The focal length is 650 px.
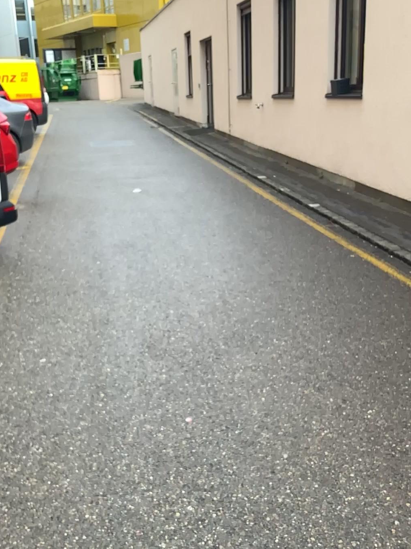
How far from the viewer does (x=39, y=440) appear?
2.81 metres

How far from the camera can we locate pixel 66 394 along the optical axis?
3237mm

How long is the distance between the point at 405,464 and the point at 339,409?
501 mm

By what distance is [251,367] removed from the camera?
3.57m

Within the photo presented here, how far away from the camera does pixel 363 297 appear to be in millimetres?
4750

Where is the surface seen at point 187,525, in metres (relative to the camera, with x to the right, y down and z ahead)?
(-0.06, 0.89, 2.28)

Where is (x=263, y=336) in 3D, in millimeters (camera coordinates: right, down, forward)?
(355, 384, 3985)

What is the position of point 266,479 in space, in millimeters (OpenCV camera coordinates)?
(242, 813, 2553)

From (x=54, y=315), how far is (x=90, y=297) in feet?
1.33

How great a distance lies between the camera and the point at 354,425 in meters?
2.98

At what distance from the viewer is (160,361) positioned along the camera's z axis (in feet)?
11.9

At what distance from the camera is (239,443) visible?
2811mm

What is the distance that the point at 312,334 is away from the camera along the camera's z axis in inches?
159

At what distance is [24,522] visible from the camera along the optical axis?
89.3 inches
